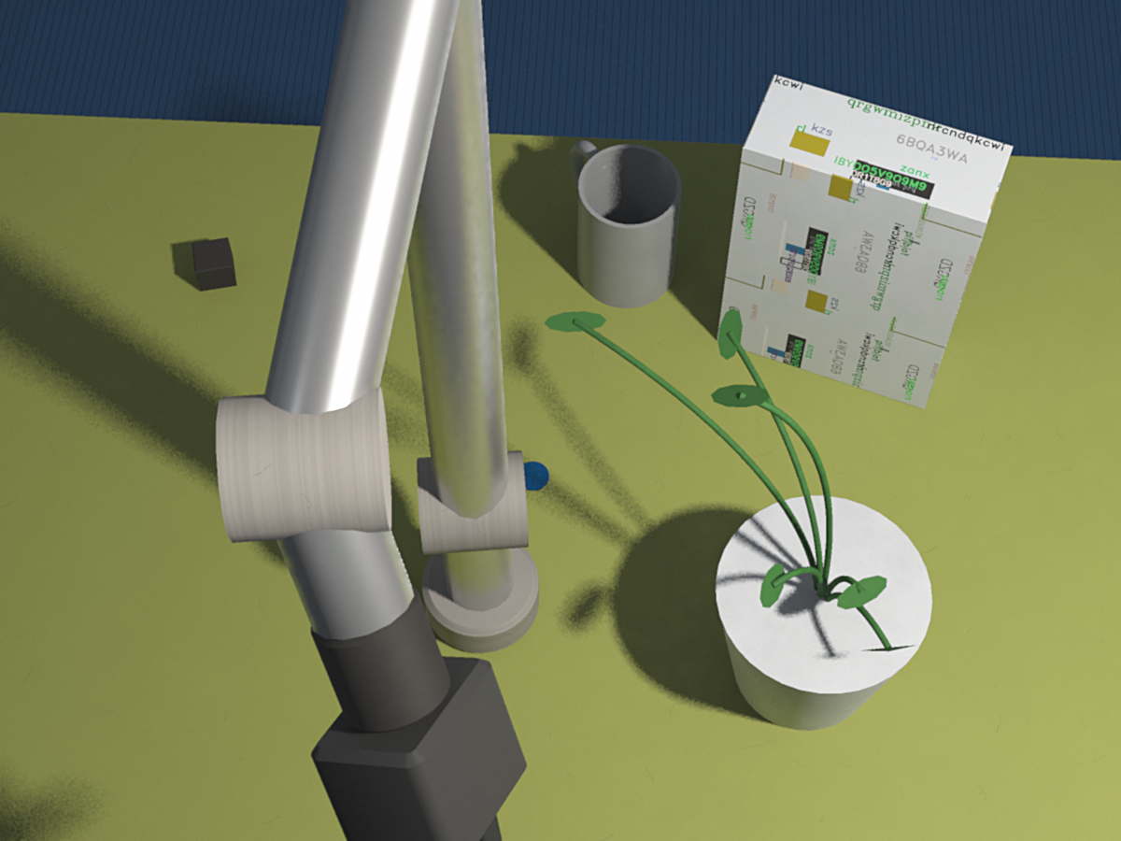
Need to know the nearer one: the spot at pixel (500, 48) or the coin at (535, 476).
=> the coin at (535, 476)
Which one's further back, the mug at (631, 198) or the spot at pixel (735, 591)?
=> the mug at (631, 198)
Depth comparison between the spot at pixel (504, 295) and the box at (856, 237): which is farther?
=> the spot at pixel (504, 295)
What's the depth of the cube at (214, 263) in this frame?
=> 1.37 metres
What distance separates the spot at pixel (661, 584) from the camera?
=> 1.28 metres
